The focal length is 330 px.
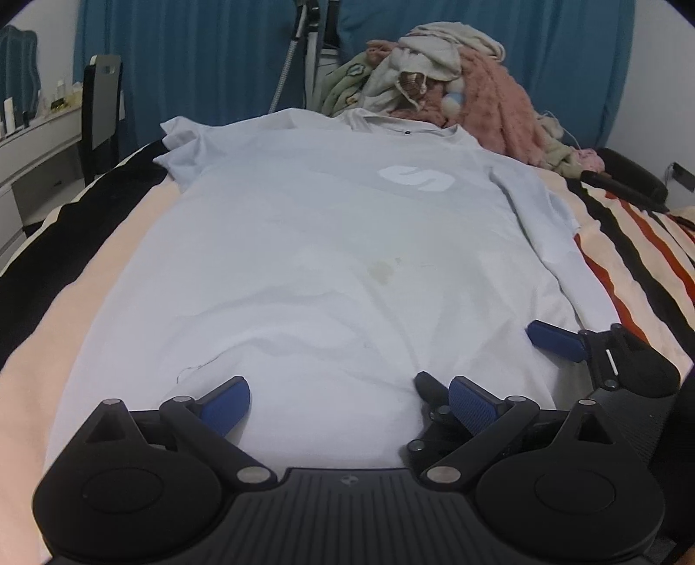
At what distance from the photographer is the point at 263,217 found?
0.29 metres

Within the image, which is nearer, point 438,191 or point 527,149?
point 438,191

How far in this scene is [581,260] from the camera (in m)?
0.32

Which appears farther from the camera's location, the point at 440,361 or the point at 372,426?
the point at 440,361

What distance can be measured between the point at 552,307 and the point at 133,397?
32.0 centimetres

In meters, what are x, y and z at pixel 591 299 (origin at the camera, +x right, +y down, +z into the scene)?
(0.244, -0.006, 0.263)

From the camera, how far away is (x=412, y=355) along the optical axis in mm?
206

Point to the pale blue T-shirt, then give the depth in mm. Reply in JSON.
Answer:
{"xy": [303, 243], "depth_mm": 275}

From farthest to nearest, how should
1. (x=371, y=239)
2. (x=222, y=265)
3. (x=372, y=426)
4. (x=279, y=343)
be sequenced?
(x=371, y=239), (x=222, y=265), (x=279, y=343), (x=372, y=426)

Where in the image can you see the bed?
[630, 243]

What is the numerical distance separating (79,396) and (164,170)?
0.34 m

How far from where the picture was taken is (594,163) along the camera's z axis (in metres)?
1.16

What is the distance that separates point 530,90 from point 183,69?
1786mm

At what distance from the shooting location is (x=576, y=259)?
0.32 meters

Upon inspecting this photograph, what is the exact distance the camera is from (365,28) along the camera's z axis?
1.09m

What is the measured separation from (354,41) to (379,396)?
1581 millimetres

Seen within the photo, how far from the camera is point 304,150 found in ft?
1.37

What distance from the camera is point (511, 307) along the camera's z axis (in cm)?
24.3

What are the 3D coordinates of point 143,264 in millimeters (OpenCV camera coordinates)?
(-166, -33, 222)
